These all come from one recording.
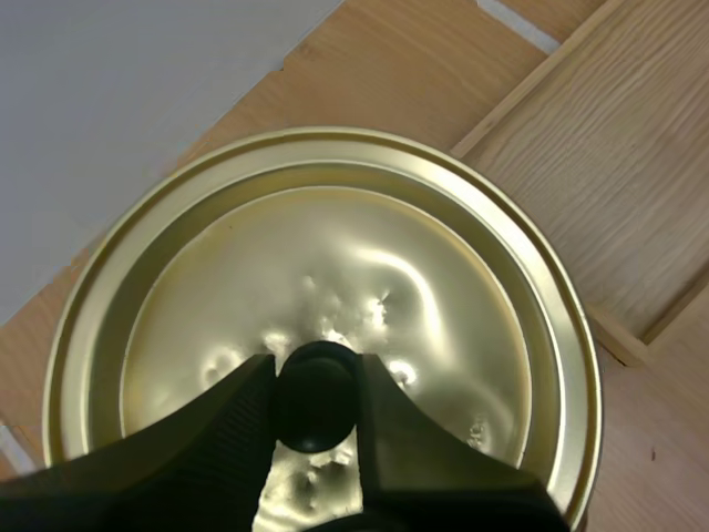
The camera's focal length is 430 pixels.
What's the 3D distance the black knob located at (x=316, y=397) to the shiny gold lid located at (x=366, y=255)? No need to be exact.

The distance separating the black knob located at (x=316, y=397) and the shiny gold lid located at (x=366, y=255) is roughly 0.05 meters.

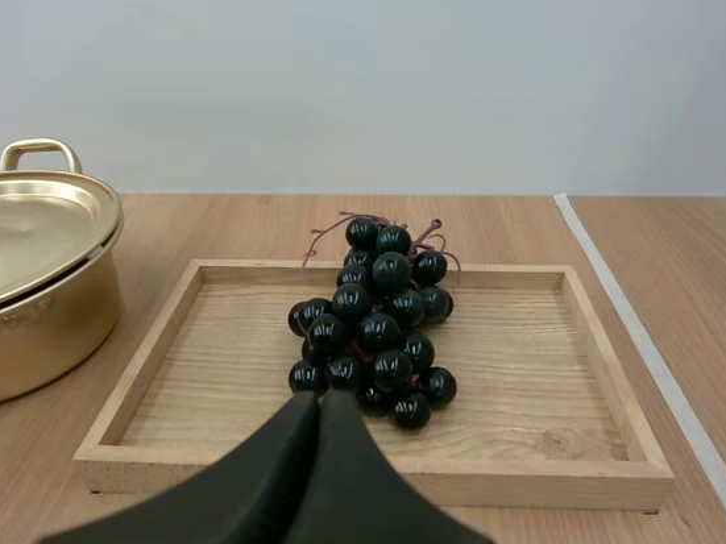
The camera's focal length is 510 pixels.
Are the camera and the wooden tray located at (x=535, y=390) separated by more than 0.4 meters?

No

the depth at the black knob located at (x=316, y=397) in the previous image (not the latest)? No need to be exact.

The range from the camera to the black knob located at (x=316, y=397) in the previous image (not the latest) is 0.12 meters.

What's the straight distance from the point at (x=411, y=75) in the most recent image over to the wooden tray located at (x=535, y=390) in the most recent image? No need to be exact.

The direct distance between the point at (x=411, y=75) in the most recent image and the wooden tray located at (x=535, y=390) in the most recent image works out to 0.27 meters.

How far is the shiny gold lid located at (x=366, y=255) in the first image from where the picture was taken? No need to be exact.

The depth at the shiny gold lid located at (x=366, y=255) in the first image is 0.15 meters.

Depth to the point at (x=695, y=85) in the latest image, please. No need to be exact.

Along the camera's viewing axis, the point at (x=695, y=85) in the latest image is 0.40 meters out.

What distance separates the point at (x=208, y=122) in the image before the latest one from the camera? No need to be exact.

The point at (x=208, y=122) in the image before the latest one lies at roughly 0.31 meters from the camera.

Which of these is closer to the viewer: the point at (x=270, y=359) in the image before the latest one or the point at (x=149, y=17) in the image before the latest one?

Weighing the point at (x=270, y=359) in the image before the latest one against the point at (x=149, y=17) in the image before the latest one for camera distance, the nearer is the point at (x=270, y=359) in the image before the latest one.

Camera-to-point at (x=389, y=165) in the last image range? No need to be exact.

Along the camera's viewing axis, the point at (x=389, y=165) in the last image is 0.46 meters out.

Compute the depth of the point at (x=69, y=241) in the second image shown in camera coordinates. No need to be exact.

The point at (x=69, y=241) in the second image shown appears at a camera distance of 0.29 meters.

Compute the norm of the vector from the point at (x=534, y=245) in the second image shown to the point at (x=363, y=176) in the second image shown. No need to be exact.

A string stretched from the point at (x=534, y=245) in the second image shown to the point at (x=363, y=176) in the second image shown would measure 0.17 meters.

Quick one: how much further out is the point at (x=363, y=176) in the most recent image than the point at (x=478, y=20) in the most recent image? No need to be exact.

The extra depth of the point at (x=363, y=176) in the most recent image over the point at (x=478, y=20) in the most recent image is 0.08 meters.

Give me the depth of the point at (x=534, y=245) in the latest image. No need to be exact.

The camera's distance to the point at (x=534, y=245) in the latest image comes out to 0.40 meters.

